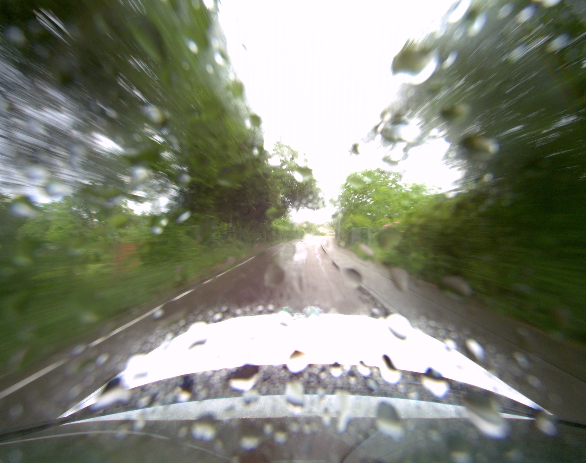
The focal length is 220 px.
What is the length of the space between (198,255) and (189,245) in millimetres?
715

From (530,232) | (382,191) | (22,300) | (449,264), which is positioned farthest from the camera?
(382,191)

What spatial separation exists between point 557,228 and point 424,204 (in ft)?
9.68

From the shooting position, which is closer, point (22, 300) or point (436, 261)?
point (22, 300)

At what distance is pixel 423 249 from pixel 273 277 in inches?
176

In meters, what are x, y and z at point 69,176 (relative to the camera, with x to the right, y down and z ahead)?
(-3.51, -0.81, 3.38)

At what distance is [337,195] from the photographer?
27.7 metres

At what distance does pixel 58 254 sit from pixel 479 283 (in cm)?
808

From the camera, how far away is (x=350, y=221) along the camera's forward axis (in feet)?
54.6

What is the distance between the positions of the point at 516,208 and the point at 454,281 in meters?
2.44

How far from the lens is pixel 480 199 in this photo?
4426mm

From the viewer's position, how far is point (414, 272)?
6363 millimetres

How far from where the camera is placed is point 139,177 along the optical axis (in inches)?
171

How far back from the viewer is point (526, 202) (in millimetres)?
3304

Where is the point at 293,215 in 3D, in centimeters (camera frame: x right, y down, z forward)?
(-75, -279, 4271)

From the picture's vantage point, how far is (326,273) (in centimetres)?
775

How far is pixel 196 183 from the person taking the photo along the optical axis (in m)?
6.81

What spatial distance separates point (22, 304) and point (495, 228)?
6815 mm

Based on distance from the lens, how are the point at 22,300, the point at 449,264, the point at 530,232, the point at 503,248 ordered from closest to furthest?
the point at 22,300 < the point at 530,232 < the point at 503,248 < the point at 449,264

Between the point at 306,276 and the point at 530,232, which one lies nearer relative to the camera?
the point at 530,232

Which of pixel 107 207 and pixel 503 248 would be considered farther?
pixel 107 207

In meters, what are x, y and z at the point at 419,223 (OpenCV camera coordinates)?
(3.32, -0.19, 5.96)

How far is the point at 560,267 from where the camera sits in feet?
9.31
